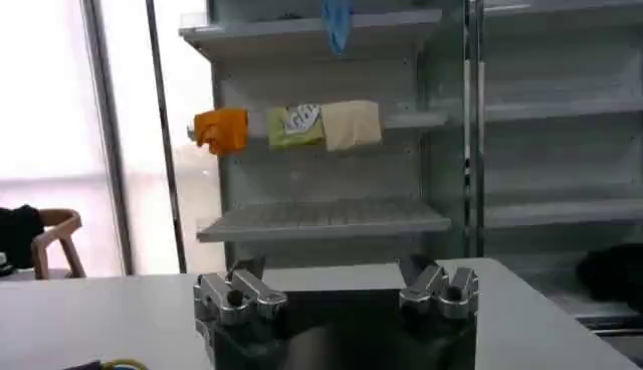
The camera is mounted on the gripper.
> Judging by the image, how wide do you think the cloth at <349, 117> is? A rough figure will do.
approx. 18 centimeters
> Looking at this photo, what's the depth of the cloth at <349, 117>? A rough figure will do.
approx. 111 centimeters
